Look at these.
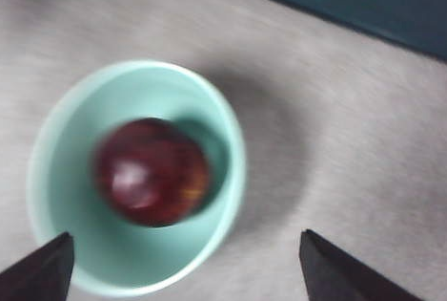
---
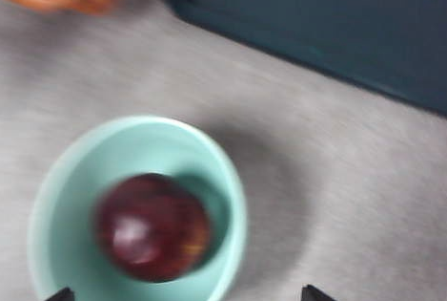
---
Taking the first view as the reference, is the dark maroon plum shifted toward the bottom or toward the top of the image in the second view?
toward the bottom

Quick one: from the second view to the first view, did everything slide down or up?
up

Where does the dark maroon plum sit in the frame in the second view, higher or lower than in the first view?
lower

